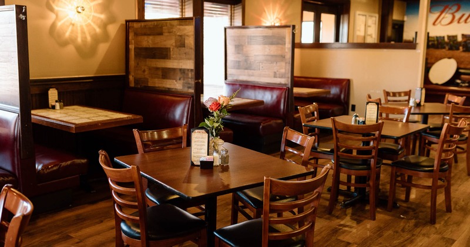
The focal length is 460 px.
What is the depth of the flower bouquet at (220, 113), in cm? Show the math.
Edges: (239, 88), (218, 137)
Real size: about 31.7 cm
Size in pixels = sqrt((239 - 218)^2 + (137 - 88)^2) = 53 px
Distance = focal length * real size / size in pixels = 460 * 31.7 / 53 = 275.1 cm
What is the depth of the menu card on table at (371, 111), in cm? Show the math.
Edges: (372, 101), (370, 124)
Real size: about 20.9 cm
Size in pixels = sqrt((372 - 370)^2 + (124 - 101)^2) = 23 px
Distance = focal length * real size / size in pixels = 460 * 20.9 / 23 = 418.0 cm
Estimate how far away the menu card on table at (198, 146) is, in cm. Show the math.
Edges: (198, 127), (198, 165)
Real size: about 22.7 cm
Size in pixels = 165 - 127 = 38 px
Distance = focal length * real size / size in pixels = 460 * 22.7 / 38 = 274.8 cm
